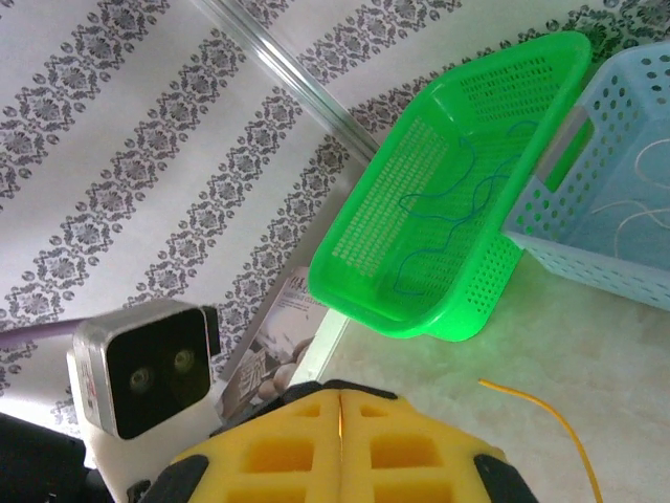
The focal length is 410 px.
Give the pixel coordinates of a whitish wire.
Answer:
[628, 215]

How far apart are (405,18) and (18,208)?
58.7cm

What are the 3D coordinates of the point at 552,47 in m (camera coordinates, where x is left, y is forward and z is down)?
(-0.233, 0.437, -0.223)

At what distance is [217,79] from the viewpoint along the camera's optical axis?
0.693 m

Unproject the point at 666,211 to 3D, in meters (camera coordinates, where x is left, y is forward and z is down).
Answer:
(-0.283, 0.349, -0.038)

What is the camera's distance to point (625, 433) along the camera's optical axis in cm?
29.0

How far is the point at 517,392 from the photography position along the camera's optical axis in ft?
1.182

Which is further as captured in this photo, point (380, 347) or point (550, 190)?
point (380, 347)

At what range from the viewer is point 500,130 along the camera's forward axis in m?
0.568

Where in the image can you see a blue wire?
[453,218]

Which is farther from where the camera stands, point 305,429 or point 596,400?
point 596,400

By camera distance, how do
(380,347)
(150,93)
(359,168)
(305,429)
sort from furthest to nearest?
(359,168), (150,93), (380,347), (305,429)

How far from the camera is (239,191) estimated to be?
72.8 centimetres

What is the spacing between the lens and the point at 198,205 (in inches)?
27.24

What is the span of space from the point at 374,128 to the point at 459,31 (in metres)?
0.289

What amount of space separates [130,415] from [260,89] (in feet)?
2.272

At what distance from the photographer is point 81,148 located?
0.595 meters

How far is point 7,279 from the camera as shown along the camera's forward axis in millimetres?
560

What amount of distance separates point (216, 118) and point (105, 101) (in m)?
0.167
